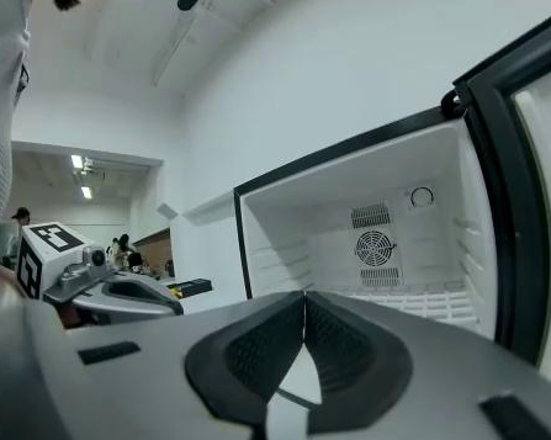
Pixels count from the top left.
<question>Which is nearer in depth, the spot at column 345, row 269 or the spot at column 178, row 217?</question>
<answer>Of the spot at column 178, row 217 and the spot at column 345, row 269, the one nearer the lens is the spot at column 345, row 269.</answer>
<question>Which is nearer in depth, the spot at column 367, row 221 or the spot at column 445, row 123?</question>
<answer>Of the spot at column 445, row 123 and the spot at column 367, row 221, the one nearer the lens is the spot at column 445, row 123.</answer>
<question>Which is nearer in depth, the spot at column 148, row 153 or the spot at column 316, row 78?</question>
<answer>Of the spot at column 316, row 78 and the spot at column 148, row 153, the one nearer the lens is the spot at column 316, row 78.</answer>
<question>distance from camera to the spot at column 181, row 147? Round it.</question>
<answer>The distance between the lens and the spot at column 181, row 147 is 1.94m.</answer>
